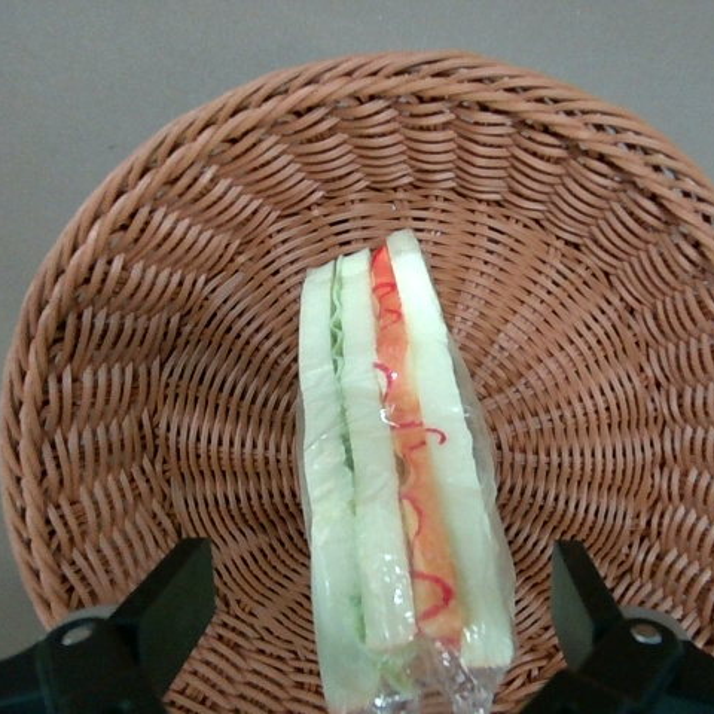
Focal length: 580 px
**Which way in the image, up or down, should the robot move the basket at x=649, y=344 to put it at the sandwich at x=394, y=478?**
down

**To reach the basket at x=649, y=344, does the sandwich at x=394, y=478 need to go left or right, judging by the image?**
right

**Is the basket at x=649, y=344 a place that the sandwich at x=394, y=478 reaches by moving closer to the camera or farther from the camera?**
farther

